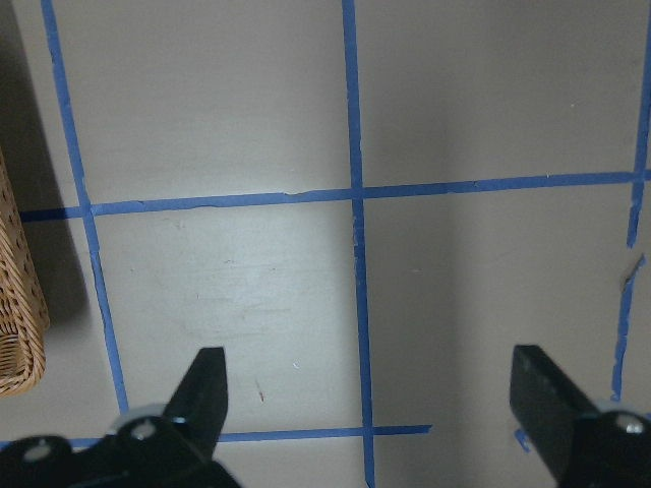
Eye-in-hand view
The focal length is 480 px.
* **distance between the surface at x=402, y=52 and the surface at x=564, y=60:** 13.0 centimeters
* **depth at the surface at x=323, y=276:** 43.1 centimeters
* **real distance the surface at x=51, y=286 to the surface at x=589, y=367:** 50.9 centimeters
* **depth at the surface at x=312, y=207:** 41.4 centimeters
* **the surface at x=323, y=300 distance from viewpoint:** 43.7 centimeters
* **viewer distance to the surface at x=402, y=52:** 38.0 centimeters
* **larger camera distance the surface at x=51, y=286 or the surface at x=564, y=60:** The surface at x=51, y=286
